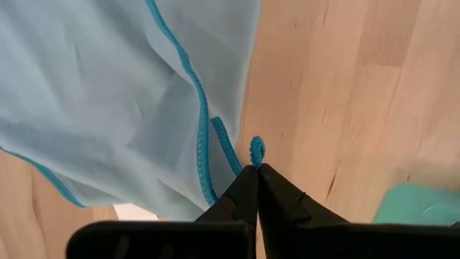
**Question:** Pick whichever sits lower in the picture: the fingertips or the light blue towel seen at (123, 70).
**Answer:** the fingertips

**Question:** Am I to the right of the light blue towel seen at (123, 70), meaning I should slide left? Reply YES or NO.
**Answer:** YES

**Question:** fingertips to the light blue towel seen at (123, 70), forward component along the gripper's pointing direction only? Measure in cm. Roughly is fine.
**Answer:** 10

